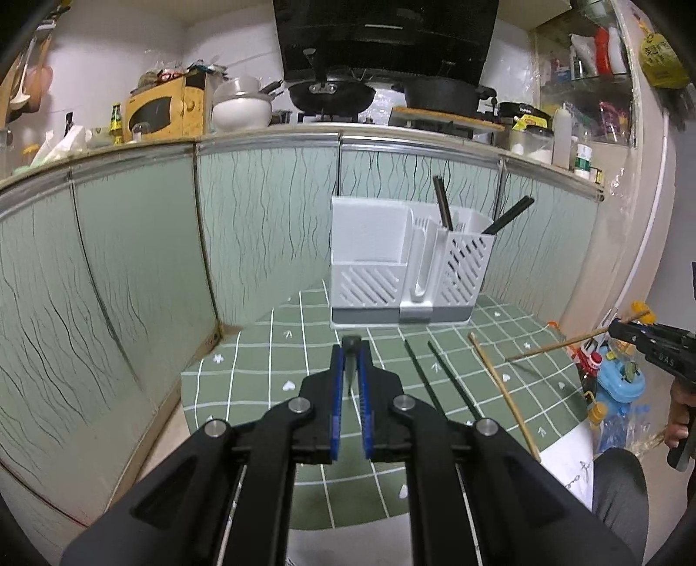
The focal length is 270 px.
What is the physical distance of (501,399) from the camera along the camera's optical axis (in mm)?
284

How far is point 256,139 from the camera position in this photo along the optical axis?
625mm

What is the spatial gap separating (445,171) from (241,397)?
0.678 m

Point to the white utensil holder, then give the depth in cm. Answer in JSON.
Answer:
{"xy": [409, 270], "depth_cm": 37.1}

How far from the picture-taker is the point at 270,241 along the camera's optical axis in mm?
770

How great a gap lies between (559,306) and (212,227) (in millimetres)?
1249

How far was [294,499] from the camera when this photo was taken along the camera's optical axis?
0.181 m

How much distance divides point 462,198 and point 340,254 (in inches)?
18.77

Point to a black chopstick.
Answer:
(350, 343)

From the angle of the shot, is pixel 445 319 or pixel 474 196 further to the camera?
pixel 474 196

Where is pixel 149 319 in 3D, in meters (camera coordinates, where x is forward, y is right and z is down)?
(0.562, -0.524, 0.081)

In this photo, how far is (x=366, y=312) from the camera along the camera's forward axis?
39.4 cm

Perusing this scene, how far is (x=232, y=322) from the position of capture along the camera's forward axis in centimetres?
94.9

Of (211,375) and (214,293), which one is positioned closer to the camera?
(211,375)

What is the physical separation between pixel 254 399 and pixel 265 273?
0.600 m

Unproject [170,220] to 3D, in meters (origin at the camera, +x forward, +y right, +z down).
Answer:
(0.614, -0.499, -0.190)

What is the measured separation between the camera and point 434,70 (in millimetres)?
835

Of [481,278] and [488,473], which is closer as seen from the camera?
[488,473]

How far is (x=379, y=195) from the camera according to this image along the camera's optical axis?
2.233ft
